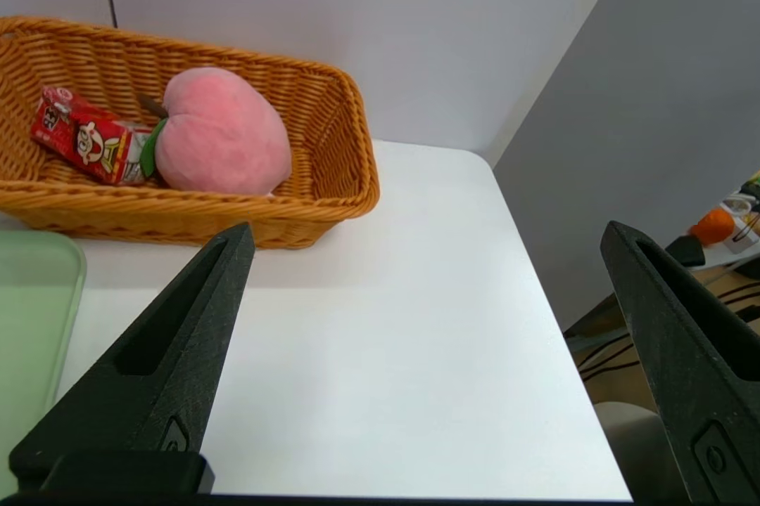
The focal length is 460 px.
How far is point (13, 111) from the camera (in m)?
0.350
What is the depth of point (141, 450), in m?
0.062
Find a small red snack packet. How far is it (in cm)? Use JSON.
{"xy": [99, 141], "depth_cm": 34.2}
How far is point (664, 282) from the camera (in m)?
0.095
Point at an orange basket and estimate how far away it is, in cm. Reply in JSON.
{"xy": [24, 53], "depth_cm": 36.0}
